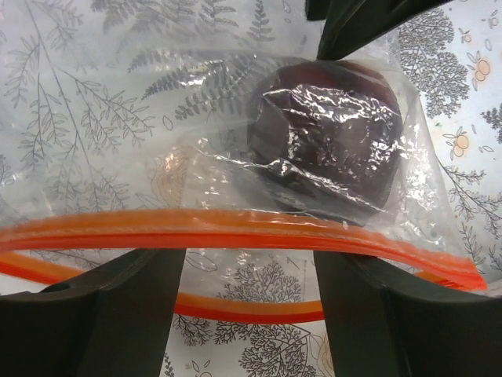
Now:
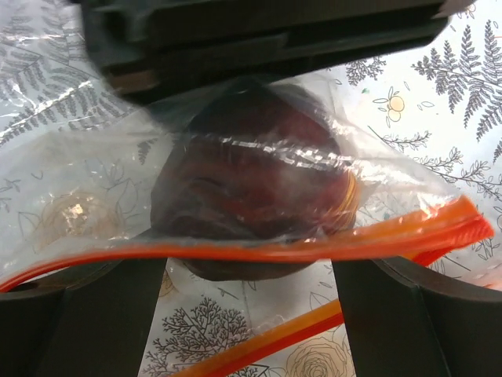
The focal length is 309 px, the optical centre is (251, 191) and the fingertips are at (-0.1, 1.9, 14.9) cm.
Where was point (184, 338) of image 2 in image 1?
[249, 290]
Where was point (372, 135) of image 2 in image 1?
[436, 163]
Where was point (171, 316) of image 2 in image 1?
[243, 269]
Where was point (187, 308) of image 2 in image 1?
[258, 265]
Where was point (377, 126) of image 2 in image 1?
[442, 156]
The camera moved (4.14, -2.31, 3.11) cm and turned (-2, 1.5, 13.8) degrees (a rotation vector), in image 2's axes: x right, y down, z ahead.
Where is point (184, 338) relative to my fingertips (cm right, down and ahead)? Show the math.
Same point in image 1: (249, 290)
Lens distortion: small
With the camera's turn undone = (249, 290) rotated by (2, -1.5, -13.8) degrees = (263, 277)
Parallax in x = 263 − 184 = 79 px
Pixels from centre = 263 − 251 = 12 px
Depth = (focal length × move right − pixels from centre × move ahead) / parallax = (309 × 4.14 − 12 × 3.11) / 79 = (1279.26 − 37.32) / 79 = 1241.94 / 79 = 15.7 cm
Right of the camera = (x − centre x) × depth / focal length = (184 − 251) × 15.7 / 309 = -3.4 cm
Down from the camera = (y − centre y) × depth / focal length = (338 − 191) × 15.7 / 309 = 7.5 cm
From the fingertips = (right, down, depth) − fingertips = (-3.4, 7.5, 15.7) − (-0.1, 1.9, 14.9) = (-3.3, 5.6, 0.8) cm
Would closing now pinch that exact spot? no
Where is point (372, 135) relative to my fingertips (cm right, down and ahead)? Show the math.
Same point in image 1: (436, 163)
Lens distortion: small
With the camera's turn undone = (436, 163) rotated by (2, -1.5, -13.8) degrees = (413, 111)
Parallax in x = 413 − 372 = 41 px
Pixels from centre = 413 − 251 = 162 px
Depth = (focal length × move right − pixels from centre × move ahead) / parallax = (309 × 4.14 − 162 × 3.11) / 41 = (1279.26 − 503.82) / 41 = 775.44 / 41 = 18.9 cm
Right of the camera = (x − centre x) × depth / focal length = (372 − 251) × 18.9 / 309 = 7.4 cm
Down from the camera = (y − centre y) × depth / focal length = (135 − 191) × 18.9 / 309 = -3.4 cm
From the fingertips = (right, down, depth) − fingertips = (7.4, -3.4, 18.9) − (-0.1, 1.9, 14.9) = (7.5, -5.3, 4.0) cm
Would closing now pinch that exact spot? no
